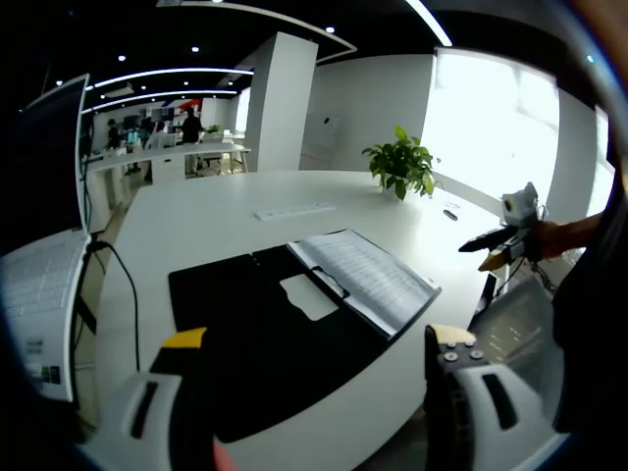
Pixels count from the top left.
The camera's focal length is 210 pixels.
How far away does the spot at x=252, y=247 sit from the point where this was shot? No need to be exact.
452 mm

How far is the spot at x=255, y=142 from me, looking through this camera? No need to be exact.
2672 mm

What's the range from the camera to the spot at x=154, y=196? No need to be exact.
640 mm

